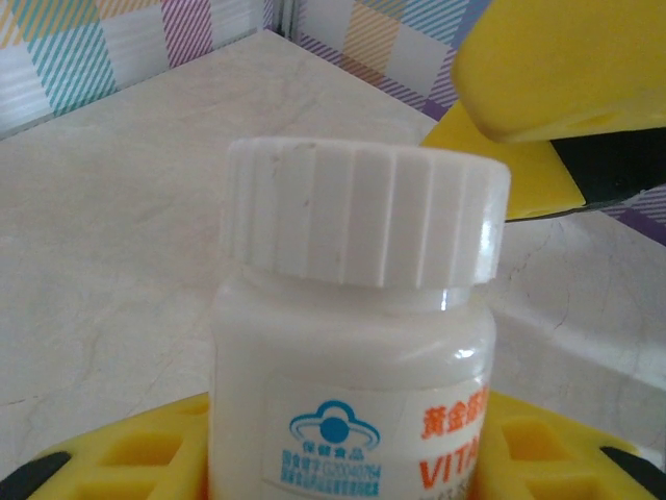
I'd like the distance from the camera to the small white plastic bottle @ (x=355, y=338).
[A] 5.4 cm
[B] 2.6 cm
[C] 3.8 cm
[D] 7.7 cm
[A] 5.4 cm
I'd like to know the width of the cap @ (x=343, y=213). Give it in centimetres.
1.8 cm
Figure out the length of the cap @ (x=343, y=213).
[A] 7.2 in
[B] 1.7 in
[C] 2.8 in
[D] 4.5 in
[B] 1.7 in
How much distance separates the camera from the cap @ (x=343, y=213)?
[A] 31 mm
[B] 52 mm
[B] 52 mm
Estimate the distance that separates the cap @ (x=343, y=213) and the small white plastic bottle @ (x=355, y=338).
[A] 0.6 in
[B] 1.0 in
[A] 0.6 in
